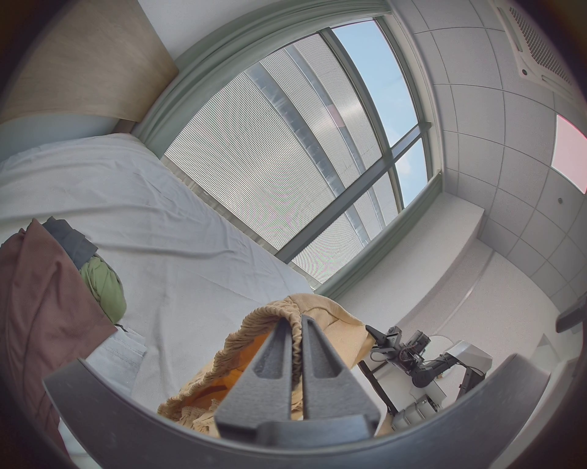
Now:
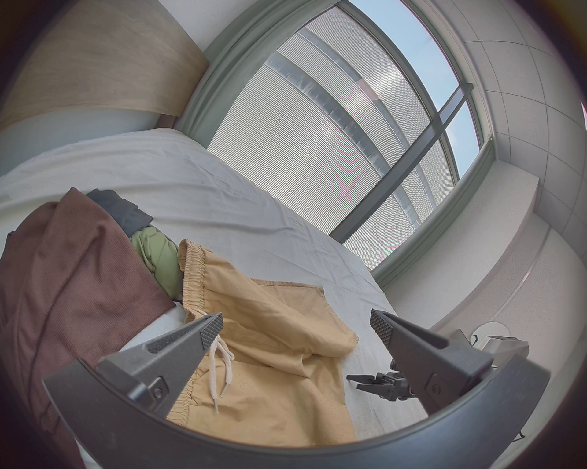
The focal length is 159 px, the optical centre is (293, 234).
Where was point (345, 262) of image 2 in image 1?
[286, 283]
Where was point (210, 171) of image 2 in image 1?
[158, 188]
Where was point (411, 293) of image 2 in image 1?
[354, 310]
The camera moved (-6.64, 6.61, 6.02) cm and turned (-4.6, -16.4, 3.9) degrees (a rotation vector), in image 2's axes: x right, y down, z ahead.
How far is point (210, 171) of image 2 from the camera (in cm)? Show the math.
In image 1: (158, 188)
Lens distortion: too large to triangulate
Depth by eye: about 66.7 cm
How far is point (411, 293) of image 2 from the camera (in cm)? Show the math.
In image 1: (354, 310)
Lens distortion: too large to triangulate
Depth by eye: about 160.7 cm
